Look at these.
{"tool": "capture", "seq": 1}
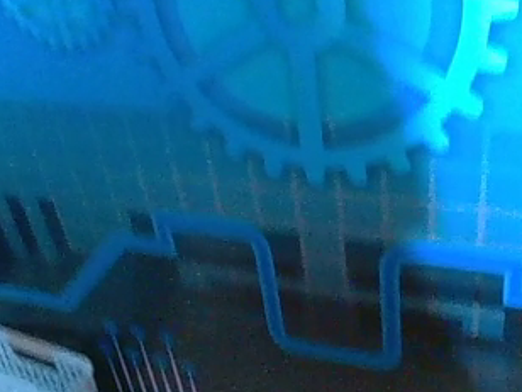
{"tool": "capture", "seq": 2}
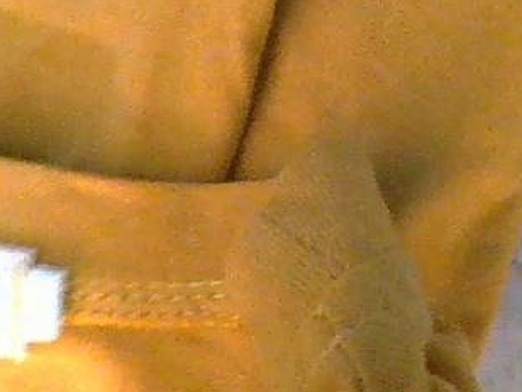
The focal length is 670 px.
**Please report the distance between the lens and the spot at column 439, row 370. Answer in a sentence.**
The z-distance from the camera to the spot at column 439, row 370 is 73 millimeters.

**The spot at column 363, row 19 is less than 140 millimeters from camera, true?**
yes

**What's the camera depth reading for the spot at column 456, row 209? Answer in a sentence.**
Along the camera's viewing axis, the spot at column 456, row 209 is 97 millimeters out.

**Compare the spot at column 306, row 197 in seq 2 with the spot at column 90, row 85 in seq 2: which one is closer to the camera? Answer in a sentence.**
Of the spot at column 306, row 197 in seq 2 and the spot at column 90, row 85 in seq 2, nearest the camera position is the spot at column 306, row 197 in seq 2.

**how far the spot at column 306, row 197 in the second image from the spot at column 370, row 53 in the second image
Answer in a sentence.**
Measured in 3D, the distance from the spot at column 306, row 197 in the second image to the spot at column 370, row 53 in the second image is 31 millimeters.

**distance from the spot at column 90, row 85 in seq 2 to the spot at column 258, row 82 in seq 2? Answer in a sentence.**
Going straight from the spot at column 90, row 85 in seq 2 to the spot at column 258, row 82 in seq 2 covers 30 millimeters.

